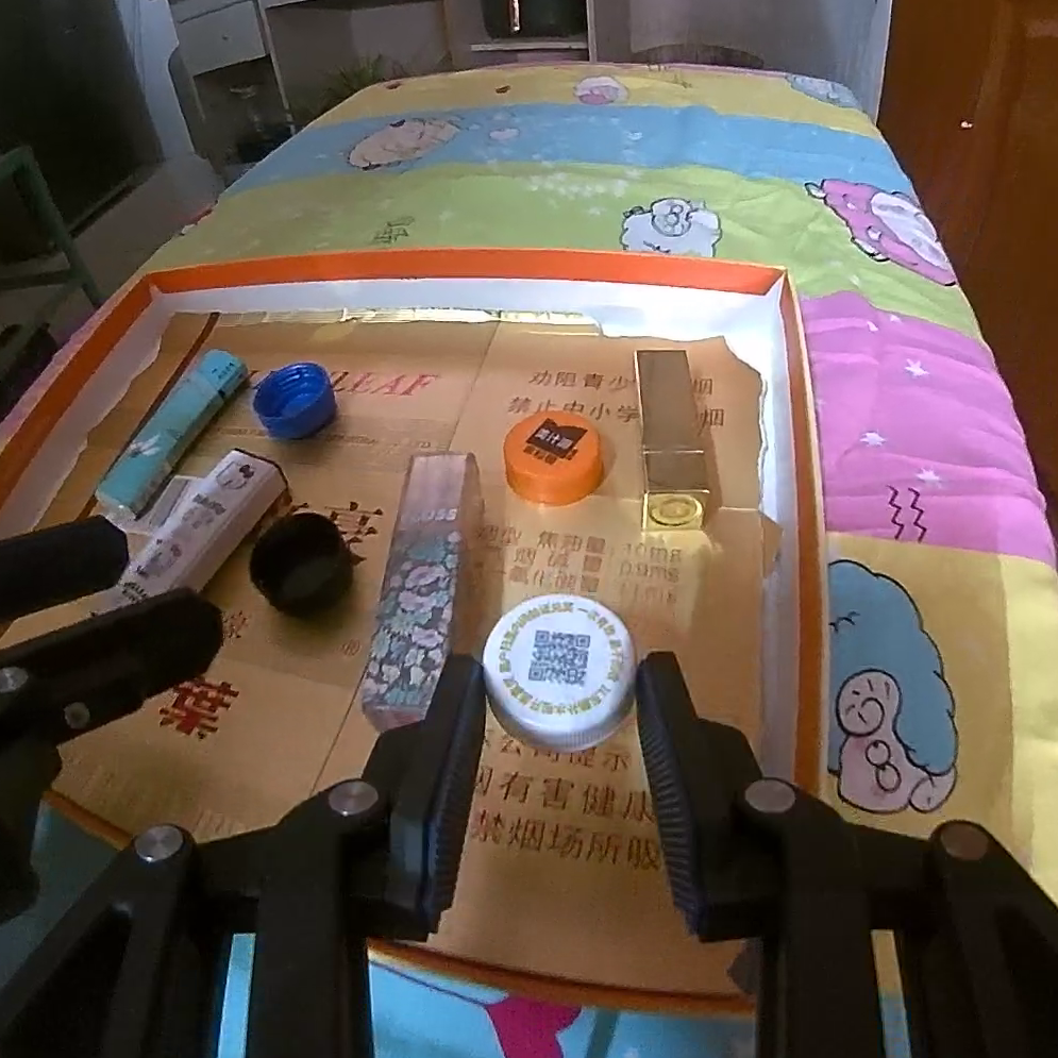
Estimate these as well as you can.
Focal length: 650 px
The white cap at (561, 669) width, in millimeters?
27 mm
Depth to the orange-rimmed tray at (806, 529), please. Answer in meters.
0.157 m
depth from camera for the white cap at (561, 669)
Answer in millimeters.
117 mm
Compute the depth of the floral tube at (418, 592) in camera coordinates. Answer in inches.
6.1 in
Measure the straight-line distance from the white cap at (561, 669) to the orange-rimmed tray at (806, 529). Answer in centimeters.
7.7 cm
